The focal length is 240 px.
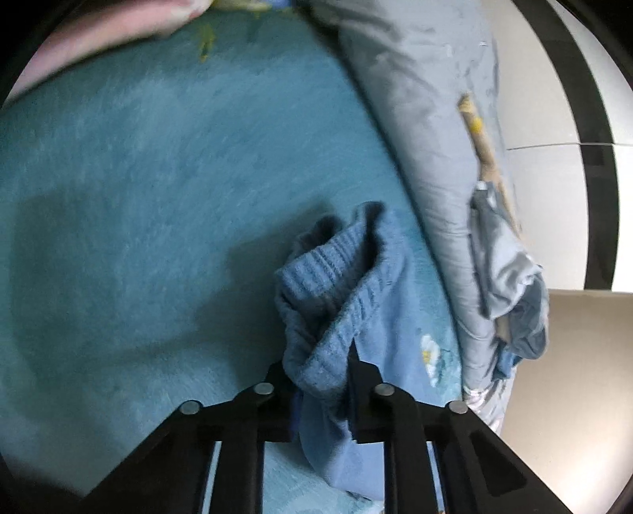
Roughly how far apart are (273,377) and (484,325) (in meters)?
0.38

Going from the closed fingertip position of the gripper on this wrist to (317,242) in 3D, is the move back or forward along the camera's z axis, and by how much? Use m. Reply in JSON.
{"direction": "forward", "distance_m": 0.032}

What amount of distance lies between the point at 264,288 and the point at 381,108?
208mm

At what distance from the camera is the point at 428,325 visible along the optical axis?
0.30 meters

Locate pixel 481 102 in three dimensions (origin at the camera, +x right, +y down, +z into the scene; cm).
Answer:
(55.8, -60.2, 54.1)

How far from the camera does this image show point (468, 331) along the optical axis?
32.8 cm

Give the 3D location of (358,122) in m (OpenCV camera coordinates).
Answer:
(0.039, -0.160, 0.214)

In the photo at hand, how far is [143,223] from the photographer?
0.354 ft

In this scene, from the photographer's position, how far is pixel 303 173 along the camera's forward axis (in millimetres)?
177

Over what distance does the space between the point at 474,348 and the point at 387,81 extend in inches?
16.19

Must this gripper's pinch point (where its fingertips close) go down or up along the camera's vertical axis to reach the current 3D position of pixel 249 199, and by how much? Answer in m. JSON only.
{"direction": "up", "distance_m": 0.085}

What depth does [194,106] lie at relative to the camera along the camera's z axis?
11.8 centimetres

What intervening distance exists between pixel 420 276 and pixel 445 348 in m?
0.15

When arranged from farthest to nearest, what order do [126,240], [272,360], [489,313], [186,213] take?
[489,313]
[272,360]
[186,213]
[126,240]

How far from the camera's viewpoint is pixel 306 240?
0.16 m

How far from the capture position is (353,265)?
5.21 inches

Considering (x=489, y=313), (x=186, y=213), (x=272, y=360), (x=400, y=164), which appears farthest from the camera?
(x=489, y=313)

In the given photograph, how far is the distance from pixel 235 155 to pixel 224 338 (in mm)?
120

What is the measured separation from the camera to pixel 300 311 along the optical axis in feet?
0.39

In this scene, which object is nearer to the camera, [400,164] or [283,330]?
[283,330]

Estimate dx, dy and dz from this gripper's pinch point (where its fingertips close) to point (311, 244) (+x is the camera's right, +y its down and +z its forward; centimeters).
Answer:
(-0.6, -5.5, 2.9)

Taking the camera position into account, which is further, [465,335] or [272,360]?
[465,335]

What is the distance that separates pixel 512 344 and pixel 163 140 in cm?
56.7

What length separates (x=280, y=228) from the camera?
6.54 inches

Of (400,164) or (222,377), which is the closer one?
(222,377)

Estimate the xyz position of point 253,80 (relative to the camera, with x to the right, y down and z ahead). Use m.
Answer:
(-0.054, -0.156, 0.142)

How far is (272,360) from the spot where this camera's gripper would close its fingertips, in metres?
0.05
